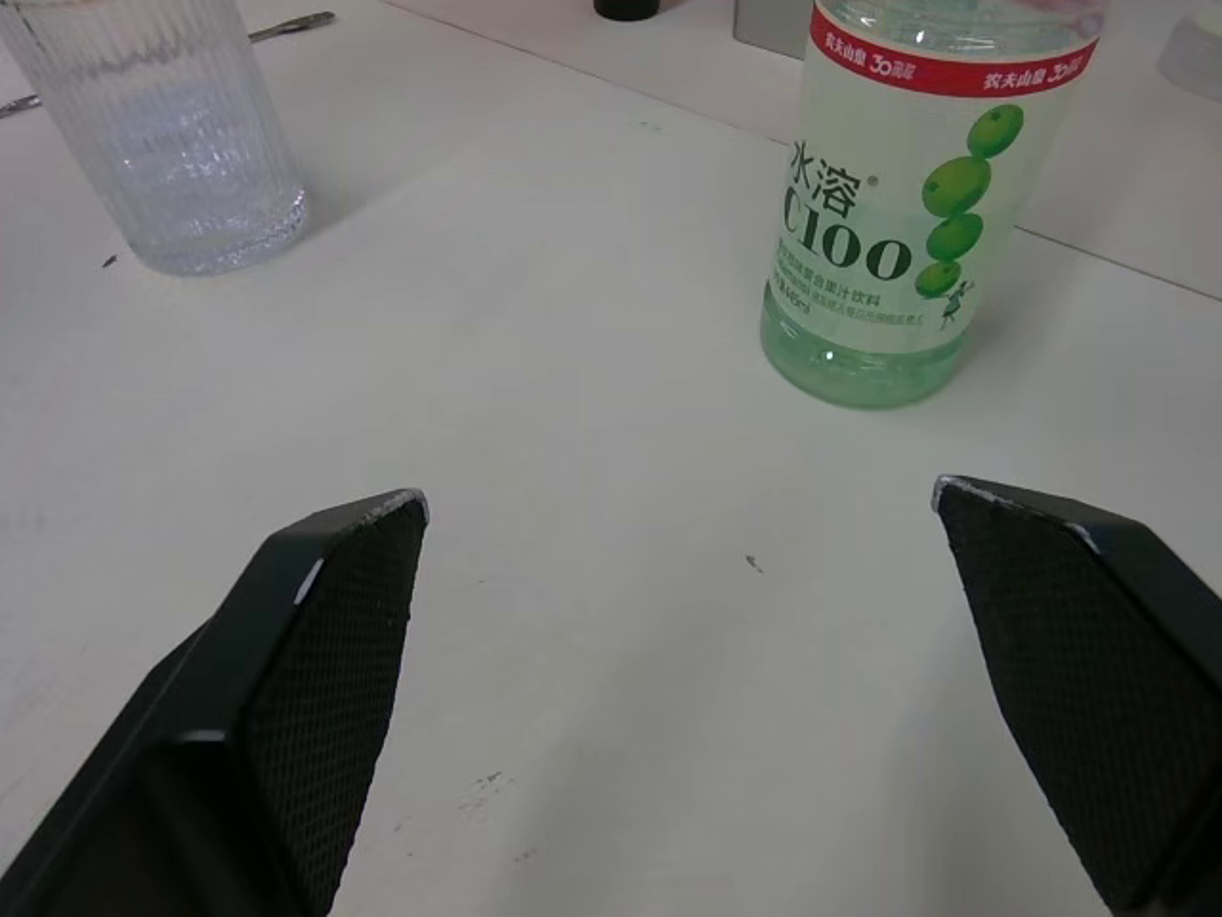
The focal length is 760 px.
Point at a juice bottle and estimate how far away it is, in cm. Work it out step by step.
Pixel: (907, 230)
Edge pixels: (788, 172), (1017, 210)
Size in pixels = √((1017 − 788)² + (210 − 172)²) = 232 px
Real size ≈ 5.7 cm
Depth = focal length × real size ÷ size in pixels = 760 × 5.7 ÷ 232 = 18.7 cm
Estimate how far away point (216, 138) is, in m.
0.251
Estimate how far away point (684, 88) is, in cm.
35.8
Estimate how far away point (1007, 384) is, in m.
0.226
